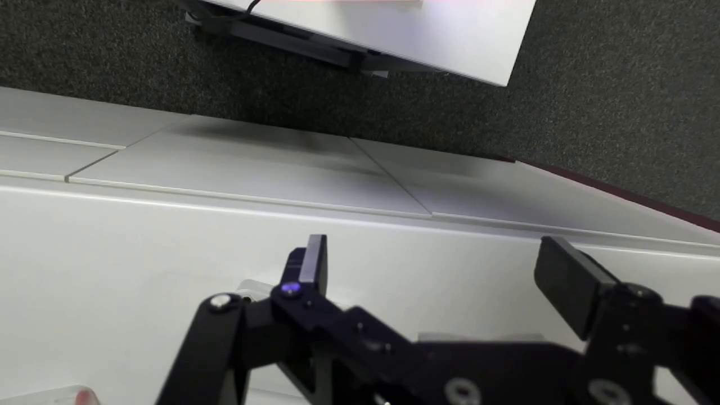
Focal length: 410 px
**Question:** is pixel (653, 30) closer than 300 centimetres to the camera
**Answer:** yes

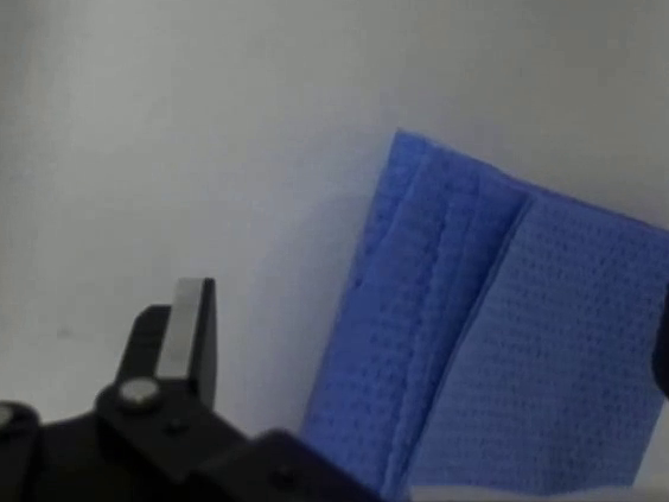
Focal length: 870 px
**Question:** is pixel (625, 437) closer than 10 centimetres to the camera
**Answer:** no

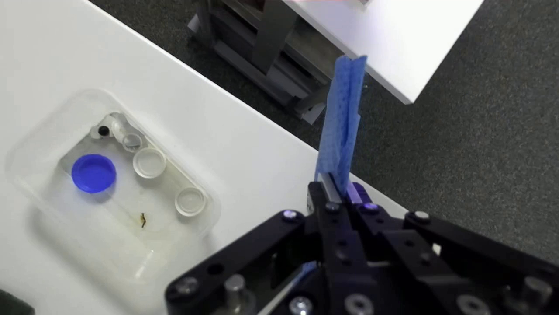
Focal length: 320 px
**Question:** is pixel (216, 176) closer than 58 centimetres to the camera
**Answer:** yes

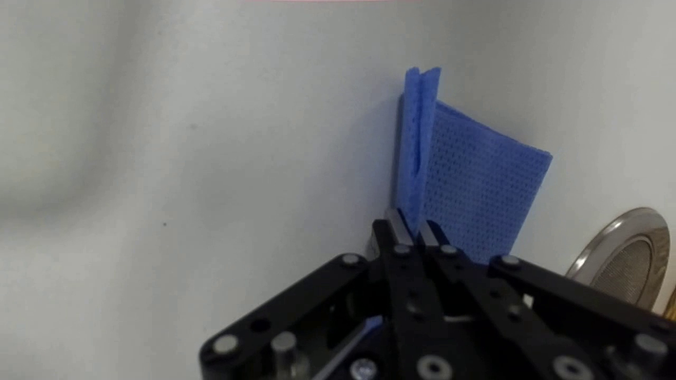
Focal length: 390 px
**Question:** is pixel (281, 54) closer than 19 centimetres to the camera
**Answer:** yes

